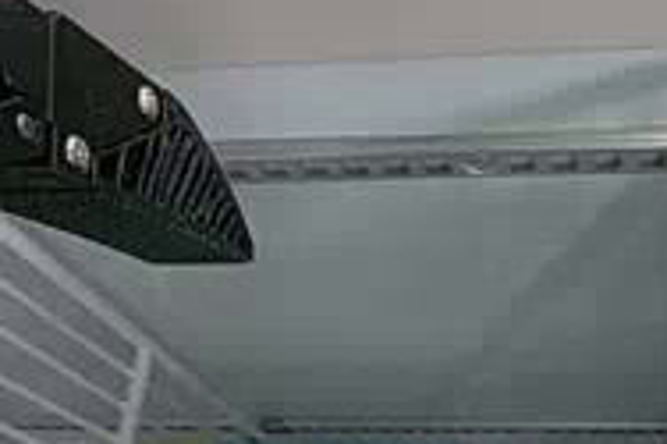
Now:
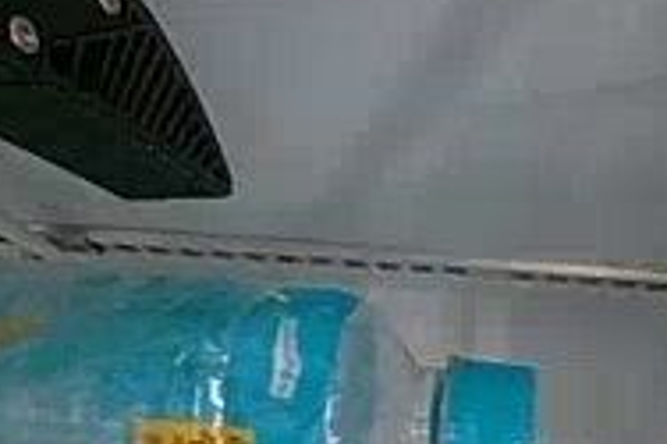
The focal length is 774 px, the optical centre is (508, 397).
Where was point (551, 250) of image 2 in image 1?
[568, 414]
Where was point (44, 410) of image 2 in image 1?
out of view
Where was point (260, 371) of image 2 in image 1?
out of view
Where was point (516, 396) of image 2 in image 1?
out of view
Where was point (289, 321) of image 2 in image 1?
out of view
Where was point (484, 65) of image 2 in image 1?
[518, 335]
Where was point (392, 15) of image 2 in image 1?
[473, 321]
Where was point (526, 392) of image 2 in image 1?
out of view
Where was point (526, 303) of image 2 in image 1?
out of view
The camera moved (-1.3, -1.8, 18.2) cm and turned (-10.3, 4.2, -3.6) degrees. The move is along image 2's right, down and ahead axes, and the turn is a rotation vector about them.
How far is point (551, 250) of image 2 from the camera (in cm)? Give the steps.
In image 1: (568, 414)
Lens distortion: small
Corrected for the turn = (568, 414) rotated by (10.3, -4.2, 3.6) degrees = (515, 276)
Shift in x = 515 − 551 = -36 px
Pixels from centre = 515 − 508 = 7 px
Depth = (focal length × move right − pixels from centre × move ahead) ÷ shift = (774 × (-1.3) − 7 × 18.2) ÷ (-36) = (-1006.2 − 127.4) ÷ (-36) = -1133.6 ÷ (-36) = 31.5 cm
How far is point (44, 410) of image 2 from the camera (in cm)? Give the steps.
In image 1: out of view, so can't triangulate
Estimated depth ≈ 16.2 cm
